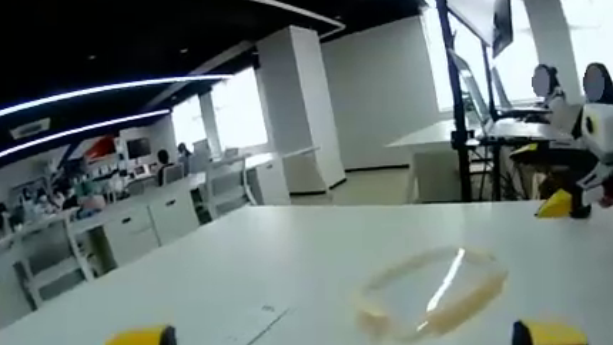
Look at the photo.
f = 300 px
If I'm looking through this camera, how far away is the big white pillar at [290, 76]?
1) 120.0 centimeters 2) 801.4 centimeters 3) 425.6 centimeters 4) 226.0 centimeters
3
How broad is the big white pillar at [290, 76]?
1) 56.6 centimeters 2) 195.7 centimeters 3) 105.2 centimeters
3
